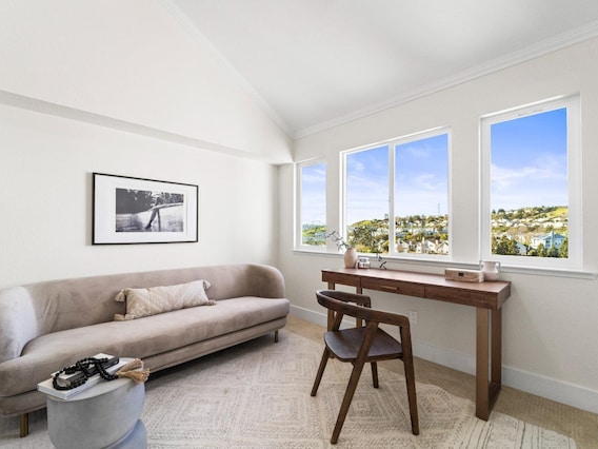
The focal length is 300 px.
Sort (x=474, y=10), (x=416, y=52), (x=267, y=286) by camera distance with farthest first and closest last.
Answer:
(x=267, y=286), (x=416, y=52), (x=474, y=10)

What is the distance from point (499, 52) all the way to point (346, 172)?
6.04 feet

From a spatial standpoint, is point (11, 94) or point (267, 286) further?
point (267, 286)

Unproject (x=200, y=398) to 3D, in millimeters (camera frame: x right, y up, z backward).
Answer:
(-705, -1251, -2154)

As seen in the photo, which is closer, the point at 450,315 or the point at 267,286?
the point at 450,315

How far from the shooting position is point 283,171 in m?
4.42

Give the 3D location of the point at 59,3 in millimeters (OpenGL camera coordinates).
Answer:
(-1855, 1710, -2339)

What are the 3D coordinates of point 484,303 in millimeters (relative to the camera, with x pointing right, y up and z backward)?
(1231, -519, -1966)

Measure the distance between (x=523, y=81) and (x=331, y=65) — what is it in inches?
64.8

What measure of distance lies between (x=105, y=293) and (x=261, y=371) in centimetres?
153

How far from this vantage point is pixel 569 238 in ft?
7.09

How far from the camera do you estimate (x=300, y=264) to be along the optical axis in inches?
163

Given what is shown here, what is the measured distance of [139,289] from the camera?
9.08 ft

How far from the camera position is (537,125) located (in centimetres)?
232

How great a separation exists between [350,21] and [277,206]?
2.56 metres

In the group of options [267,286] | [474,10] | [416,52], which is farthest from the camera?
[267,286]

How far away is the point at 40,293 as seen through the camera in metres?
2.36

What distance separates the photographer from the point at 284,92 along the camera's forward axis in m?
3.57

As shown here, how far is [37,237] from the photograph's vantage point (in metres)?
2.51

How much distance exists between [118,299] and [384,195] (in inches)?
111

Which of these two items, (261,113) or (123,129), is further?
(261,113)

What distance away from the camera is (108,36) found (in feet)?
8.49

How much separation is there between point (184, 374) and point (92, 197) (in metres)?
1.79
